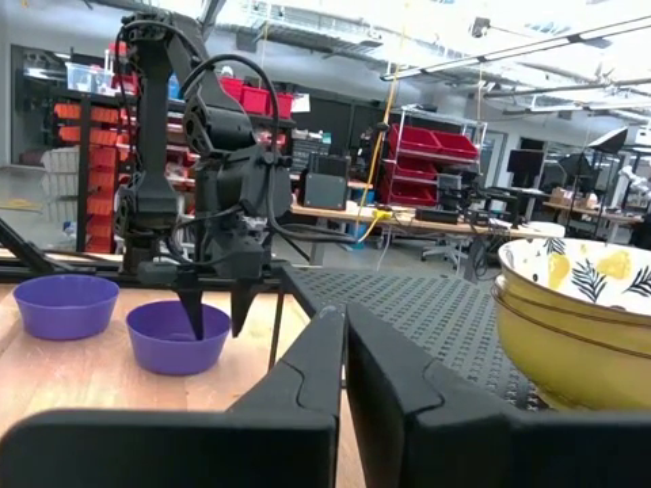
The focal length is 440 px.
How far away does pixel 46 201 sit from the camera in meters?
2.716

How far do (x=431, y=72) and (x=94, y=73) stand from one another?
3.710 m

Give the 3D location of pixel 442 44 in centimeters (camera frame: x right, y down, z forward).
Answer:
(122.0, -210.1, 470.3)

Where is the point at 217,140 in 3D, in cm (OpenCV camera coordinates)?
(-12.0, -11.5, 48.0)

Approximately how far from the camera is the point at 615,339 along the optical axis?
210mm

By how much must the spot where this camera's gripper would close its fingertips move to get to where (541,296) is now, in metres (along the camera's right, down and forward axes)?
(0.104, 0.007, 0.115)

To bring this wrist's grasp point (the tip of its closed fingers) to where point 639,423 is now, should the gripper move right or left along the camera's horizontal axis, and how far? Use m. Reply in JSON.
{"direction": "right", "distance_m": 0.023}

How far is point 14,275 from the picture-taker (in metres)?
0.626

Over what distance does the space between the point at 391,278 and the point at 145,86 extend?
0.455 metres

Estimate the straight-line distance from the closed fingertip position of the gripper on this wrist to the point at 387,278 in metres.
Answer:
0.337

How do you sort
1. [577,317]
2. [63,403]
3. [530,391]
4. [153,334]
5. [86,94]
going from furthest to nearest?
[86,94], [153,334], [63,403], [530,391], [577,317]

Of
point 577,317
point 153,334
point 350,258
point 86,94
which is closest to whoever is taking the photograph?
point 577,317

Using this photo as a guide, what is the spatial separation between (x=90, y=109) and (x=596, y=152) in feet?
14.398

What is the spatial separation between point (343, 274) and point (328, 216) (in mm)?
2054

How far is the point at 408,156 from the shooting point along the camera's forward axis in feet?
12.917

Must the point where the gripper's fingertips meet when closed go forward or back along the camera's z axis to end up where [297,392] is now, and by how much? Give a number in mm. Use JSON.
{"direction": "back", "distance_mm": 47}

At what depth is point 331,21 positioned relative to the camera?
466.6 centimetres

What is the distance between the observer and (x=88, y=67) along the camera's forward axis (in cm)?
249.6

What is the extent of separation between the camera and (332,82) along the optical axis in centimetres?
497.1

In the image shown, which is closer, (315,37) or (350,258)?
(350,258)

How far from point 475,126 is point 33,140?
15.821 ft

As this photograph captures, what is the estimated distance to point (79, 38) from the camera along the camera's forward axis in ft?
14.528

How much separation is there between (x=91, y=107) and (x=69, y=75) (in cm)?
25.6

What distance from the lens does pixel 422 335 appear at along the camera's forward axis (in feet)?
1.016

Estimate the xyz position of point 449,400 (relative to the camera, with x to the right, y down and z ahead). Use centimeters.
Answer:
(1.7, 2.2, 6.2)

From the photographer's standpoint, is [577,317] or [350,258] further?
[350,258]

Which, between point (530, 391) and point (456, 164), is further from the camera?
point (456, 164)
